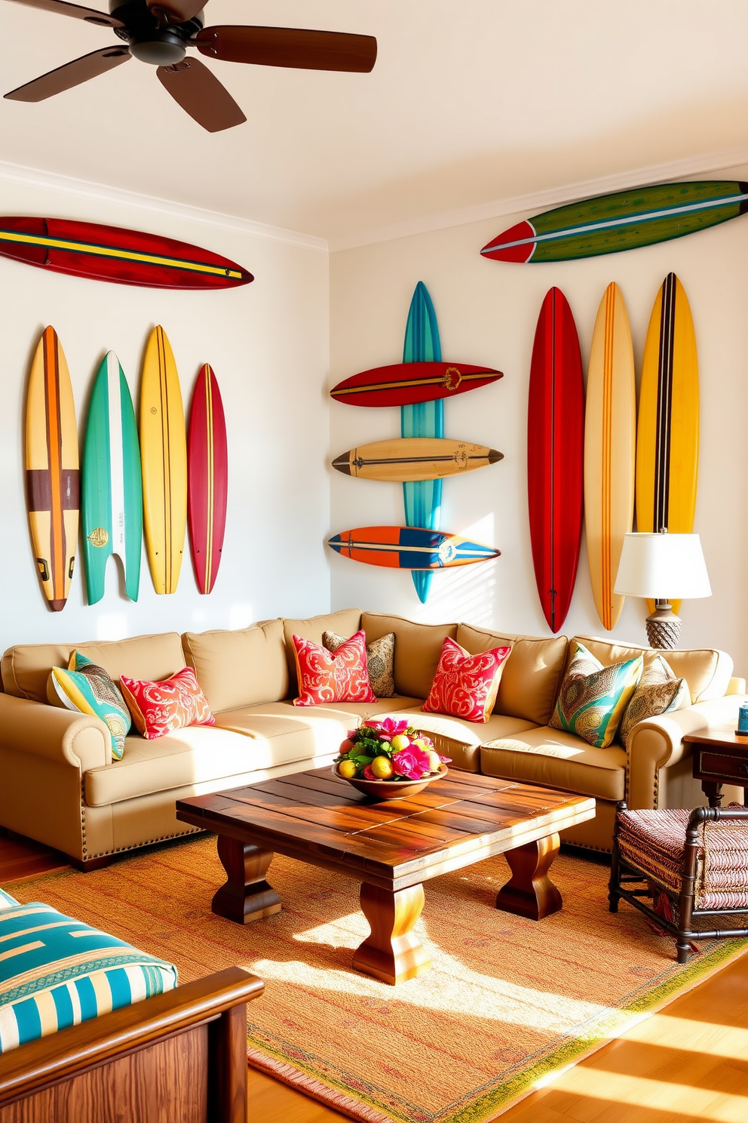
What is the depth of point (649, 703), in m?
3.78
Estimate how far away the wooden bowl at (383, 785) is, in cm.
316.0
